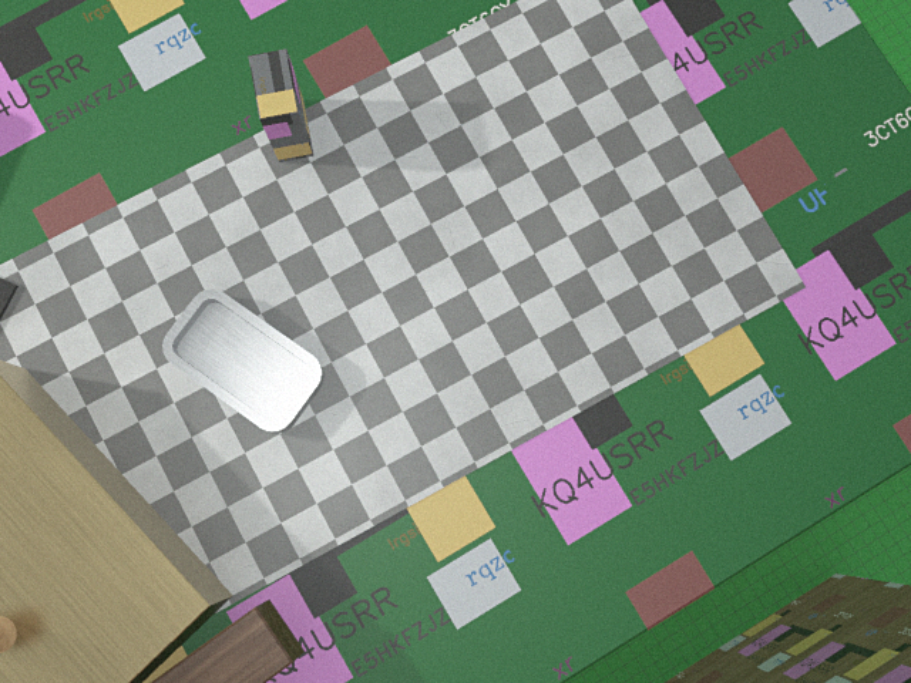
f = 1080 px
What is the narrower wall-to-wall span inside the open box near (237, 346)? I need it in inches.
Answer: 1.7 inches
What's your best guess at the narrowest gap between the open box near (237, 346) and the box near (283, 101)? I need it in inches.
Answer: 3.9 inches
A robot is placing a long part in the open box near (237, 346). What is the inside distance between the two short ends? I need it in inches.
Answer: 3.4 inches
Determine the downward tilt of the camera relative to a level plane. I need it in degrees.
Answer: 81 degrees
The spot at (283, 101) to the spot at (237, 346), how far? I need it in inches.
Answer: 6.4 inches
